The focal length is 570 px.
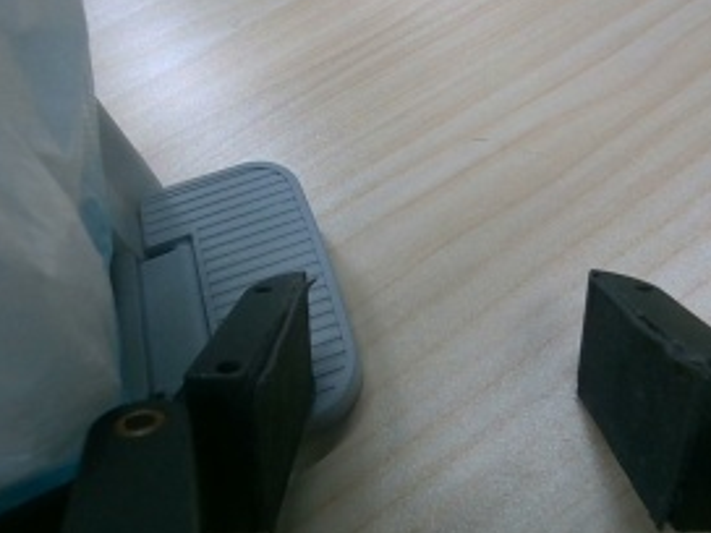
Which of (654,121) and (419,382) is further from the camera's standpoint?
(654,121)

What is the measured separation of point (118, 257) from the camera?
0.421 ft

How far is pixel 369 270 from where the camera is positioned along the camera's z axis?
13.6 cm

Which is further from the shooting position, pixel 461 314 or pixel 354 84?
pixel 354 84

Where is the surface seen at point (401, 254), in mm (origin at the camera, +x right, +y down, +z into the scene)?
(11, -3, 137)

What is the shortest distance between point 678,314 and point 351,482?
0.07 meters

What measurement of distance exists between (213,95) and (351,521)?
147 mm

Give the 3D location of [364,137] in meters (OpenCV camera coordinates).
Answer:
(0.003, -0.037, 0.164)

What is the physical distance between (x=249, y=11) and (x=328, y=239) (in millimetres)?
125

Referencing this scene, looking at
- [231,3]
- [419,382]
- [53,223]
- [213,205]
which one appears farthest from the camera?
[231,3]

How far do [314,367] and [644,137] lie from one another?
0.329 feet

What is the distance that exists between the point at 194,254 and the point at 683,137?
12.0 cm

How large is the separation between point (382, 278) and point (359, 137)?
51 mm

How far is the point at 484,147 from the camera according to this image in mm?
150

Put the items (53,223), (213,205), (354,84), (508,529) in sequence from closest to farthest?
(53,223) → (508,529) → (213,205) → (354,84)

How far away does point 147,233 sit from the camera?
5.36 inches

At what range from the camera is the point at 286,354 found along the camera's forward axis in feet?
0.26

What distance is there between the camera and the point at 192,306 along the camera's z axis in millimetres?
122

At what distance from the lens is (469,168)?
5.78 inches

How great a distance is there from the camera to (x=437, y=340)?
0.12 meters

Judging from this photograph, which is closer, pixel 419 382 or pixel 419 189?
pixel 419 382

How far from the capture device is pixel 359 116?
171 millimetres

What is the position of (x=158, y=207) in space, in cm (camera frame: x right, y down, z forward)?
(-4.7, -1.4, 14.0)
